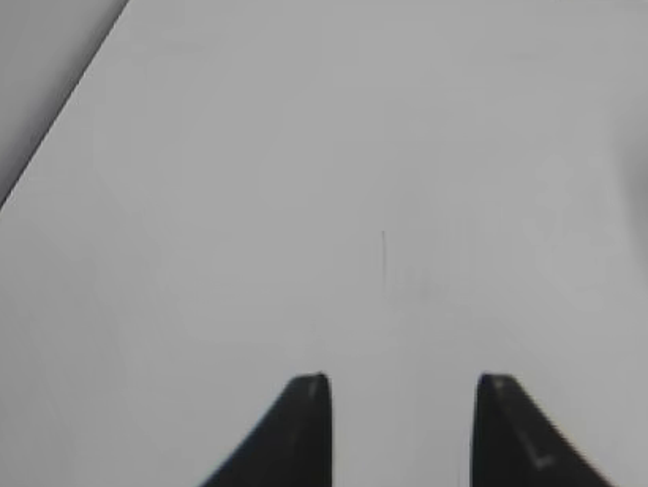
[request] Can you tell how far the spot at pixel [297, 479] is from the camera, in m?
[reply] 0.09 m
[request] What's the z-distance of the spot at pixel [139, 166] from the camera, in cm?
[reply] 54 cm
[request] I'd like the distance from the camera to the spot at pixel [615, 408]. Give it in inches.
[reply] 16 in
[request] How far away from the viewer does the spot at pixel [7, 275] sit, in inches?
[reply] 19 in
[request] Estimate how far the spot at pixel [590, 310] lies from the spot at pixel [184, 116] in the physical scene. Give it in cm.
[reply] 32 cm
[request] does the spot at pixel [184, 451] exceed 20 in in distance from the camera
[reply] no
